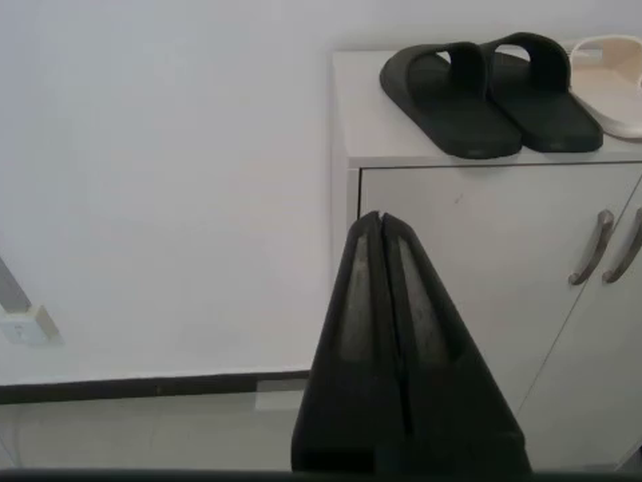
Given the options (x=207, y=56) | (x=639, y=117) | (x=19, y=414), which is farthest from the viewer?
(x=19, y=414)

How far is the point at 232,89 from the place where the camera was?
22.81 inches

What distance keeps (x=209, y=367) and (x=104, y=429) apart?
0.252m

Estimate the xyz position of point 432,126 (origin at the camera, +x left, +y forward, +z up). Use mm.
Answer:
(-87, 338, 89)

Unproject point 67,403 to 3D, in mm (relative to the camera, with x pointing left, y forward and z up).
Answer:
(551, 973, -354)

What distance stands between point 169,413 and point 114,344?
0.655ft

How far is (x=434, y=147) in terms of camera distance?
33.5 cm

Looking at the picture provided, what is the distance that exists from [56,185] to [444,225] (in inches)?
22.38

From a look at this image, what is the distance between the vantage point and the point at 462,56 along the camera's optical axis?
0.390 metres

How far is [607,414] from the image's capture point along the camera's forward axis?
614 mm

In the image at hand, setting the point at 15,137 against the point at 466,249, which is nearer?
the point at 466,249

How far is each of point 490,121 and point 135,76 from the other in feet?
1.461

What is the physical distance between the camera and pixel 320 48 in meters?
0.556

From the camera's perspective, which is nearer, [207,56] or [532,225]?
[532,225]

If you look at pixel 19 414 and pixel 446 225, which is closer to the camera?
pixel 446 225

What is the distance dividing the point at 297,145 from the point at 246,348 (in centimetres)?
47.0

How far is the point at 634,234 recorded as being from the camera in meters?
0.396

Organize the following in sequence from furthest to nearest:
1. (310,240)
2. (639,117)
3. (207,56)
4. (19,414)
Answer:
1. (19,414)
2. (310,240)
3. (207,56)
4. (639,117)

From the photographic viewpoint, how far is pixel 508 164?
1.103 ft

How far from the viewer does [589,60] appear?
0.442 m

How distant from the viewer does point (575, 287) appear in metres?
0.440

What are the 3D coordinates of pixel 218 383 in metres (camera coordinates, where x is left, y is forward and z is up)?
(0.222, 0.961, -0.309)

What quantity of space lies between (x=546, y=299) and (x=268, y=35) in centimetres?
44.8
